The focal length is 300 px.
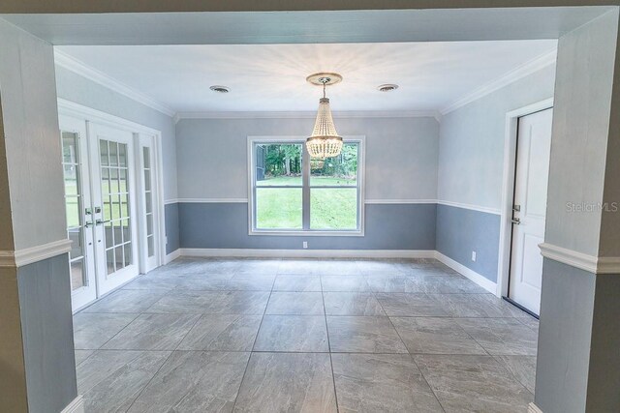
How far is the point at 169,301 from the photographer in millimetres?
3469

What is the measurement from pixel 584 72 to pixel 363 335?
2.33m

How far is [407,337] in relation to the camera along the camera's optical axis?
105 inches

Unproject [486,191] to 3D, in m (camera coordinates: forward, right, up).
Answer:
(3.80, 2.23, 0.18)

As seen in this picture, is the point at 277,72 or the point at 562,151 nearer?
the point at 562,151

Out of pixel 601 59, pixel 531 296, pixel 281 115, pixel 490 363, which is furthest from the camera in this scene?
pixel 281 115

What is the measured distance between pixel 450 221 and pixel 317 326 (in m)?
2.99

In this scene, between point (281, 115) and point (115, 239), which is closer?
point (115, 239)

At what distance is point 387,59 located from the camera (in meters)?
2.86

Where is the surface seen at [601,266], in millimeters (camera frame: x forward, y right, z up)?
(1327, 1280, -264)

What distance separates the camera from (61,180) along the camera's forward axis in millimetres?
1646

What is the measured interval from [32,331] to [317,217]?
13.9 feet

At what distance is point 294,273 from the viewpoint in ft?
14.6

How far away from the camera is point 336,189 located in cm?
536

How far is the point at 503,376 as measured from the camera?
84.0 inches

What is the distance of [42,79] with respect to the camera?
4.94 ft

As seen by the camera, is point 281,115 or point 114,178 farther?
point 281,115

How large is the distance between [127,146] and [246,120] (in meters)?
1.89

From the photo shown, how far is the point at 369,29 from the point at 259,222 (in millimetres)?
4353

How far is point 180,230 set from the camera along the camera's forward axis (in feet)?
17.7

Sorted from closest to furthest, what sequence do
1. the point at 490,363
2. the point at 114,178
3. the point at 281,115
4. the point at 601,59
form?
the point at 601,59, the point at 490,363, the point at 114,178, the point at 281,115

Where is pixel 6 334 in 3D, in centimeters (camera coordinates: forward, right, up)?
(140, -140, -59)

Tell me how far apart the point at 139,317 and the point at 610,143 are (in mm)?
3756
